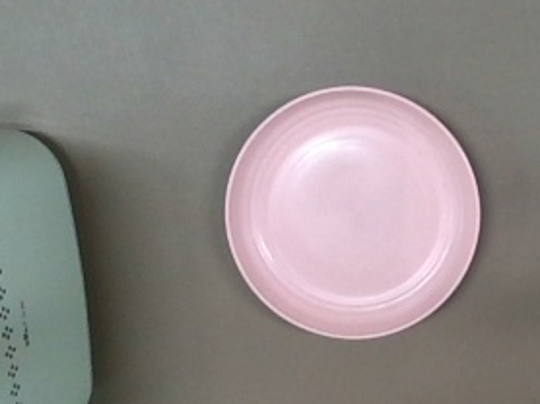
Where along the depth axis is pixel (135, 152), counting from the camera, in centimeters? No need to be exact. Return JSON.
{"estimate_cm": 63}
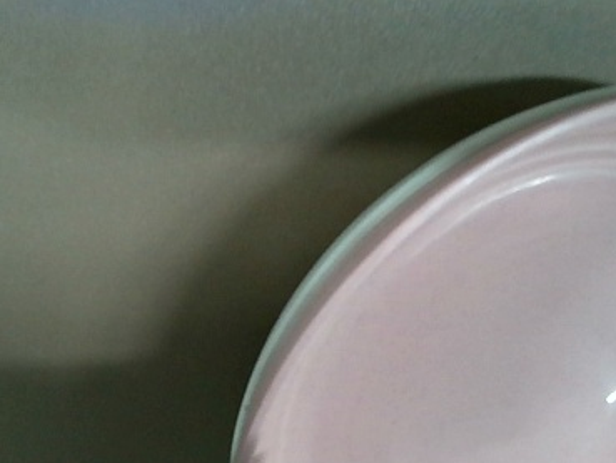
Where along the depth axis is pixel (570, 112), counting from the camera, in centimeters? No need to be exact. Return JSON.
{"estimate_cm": 14}
